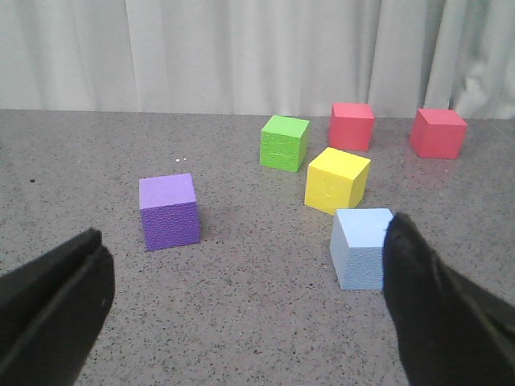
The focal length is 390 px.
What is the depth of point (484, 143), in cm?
68.7
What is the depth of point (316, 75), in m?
0.728
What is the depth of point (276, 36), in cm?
68.8
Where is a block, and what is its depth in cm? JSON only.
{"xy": [169, 209], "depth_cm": 42.1}
